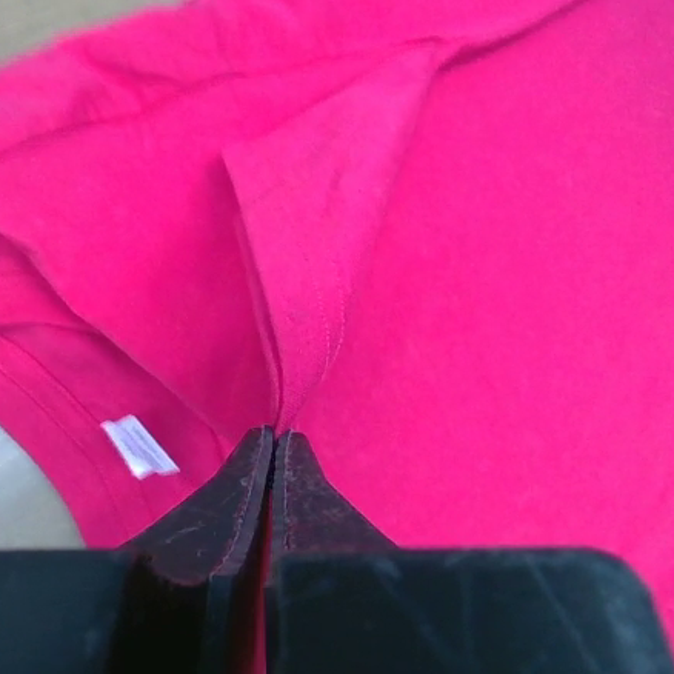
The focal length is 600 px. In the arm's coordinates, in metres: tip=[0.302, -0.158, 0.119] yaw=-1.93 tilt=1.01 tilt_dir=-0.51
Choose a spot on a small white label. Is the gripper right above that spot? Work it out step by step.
Small white label: pixel (145, 457)
Where the gripper would land: (277, 440)
Offset right in the image ≈ -0.031 m
Offset up in the image ≈ -0.003 m
Image right, in the arm's axes = (cos(yaw), sin(yaw)) = (cos(-1.93), sin(-1.93)) = (-0.352, -0.936)
Image up, in the arm's axes = (-sin(yaw), cos(yaw)) = (0.936, -0.352)
Move = offset right × image right + offset up × image up = -0.031 × (-0.352, -0.936) + (-0.003) × (0.936, -0.352) = (0.008, 0.030) m
New position = tip + move = (0.302, -0.158) + (0.008, 0.030) = (0.310, -0.128) m
Distance to move = √(0.008² + 0.030²) = 0.031 m
Lined up (within 0.02 m)? 0.031 ≥ 0.02, so no
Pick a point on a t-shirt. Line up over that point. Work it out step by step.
T-shirt: pixel (467, 242)
Where the gripper would land: (277, 440)
Offset right in the image ≈ 0.111 m
Offset up in the image ≈ 0.092 m
Image right, in the arm's axes = (cos(yaw), sin(yaw)) = (cos(-1.93), sin(-1.93)) = (-0.352, -0.936)
Image up, in the arm's axes = (-sin(yaw), cos(yaw)) = (0.936, -0.352)
Move = offset right × image right + offset up × image up = 0.111 × (-0.352, -0.936) + 0.092 × (0.936, -0.352) = (0.047, -0.136) m
New position = tip + move = (0.302, -0.158) + (0.047, -0.136) = (0.349, -0.294) m
Distance to move = √(0.047² + (-0.136)²) = 0.144 m
Lined up to begin with (within 0.02 m)? 0.144 ≥ 0.02, so no
